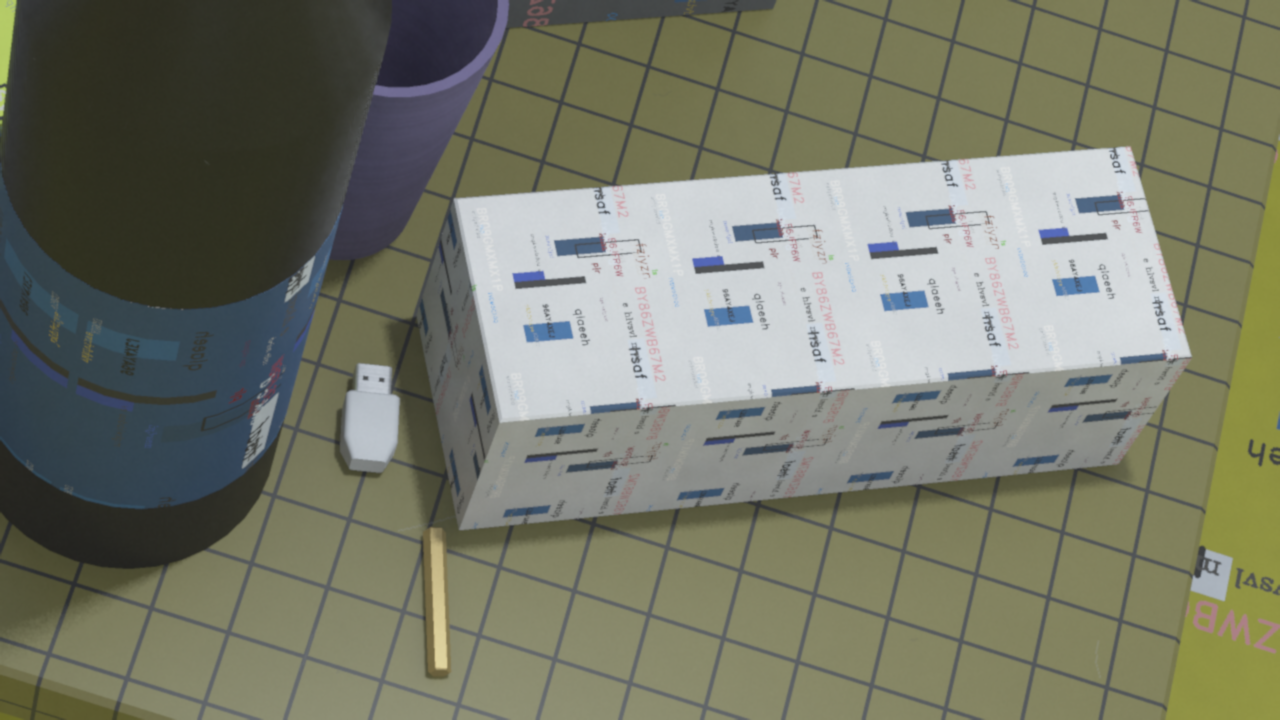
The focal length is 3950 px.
<question>Checking: how far is the box seen at (795, 334) from my camera right now?</question>
<answer>The box seen at (795, 334) sits about 43.7in away.</answer>
<question>I want to know how far the plug seen at (369, 419) is from the box seen at (795, 334).</question>
<answer>It comes to 5.0in.</answer>
<question>Calculate the distance from the spot at (484, 275) to the spot at (1213, 649).</question>
<answer>It's about 37.3in.</answer>
<question>How far does the plug seen at (369, 419) lie from the point of view of this shot?</question>
<answer>It's roughly 44.8in from the lens.</answer>
<question>Measure how far the spot at (950, 87) and the spot at (952, 223) are from each other.</question>
<answer>About 4.7in apart.</answer>
<question>Range to the spot at (952, 223)?</question>
<answer>The spot at (952, 223) sits about 44.8in away.</answer>
<question>depth check: the spot at (241, 147) vs the spot at (950, 87), which is farther</question>
<answer>Looks like the spot at (950, 87).</answer>
<question>i need the depth for the spot at (502, 433)</question>
<answer>Approximately 42.7in.</answer>
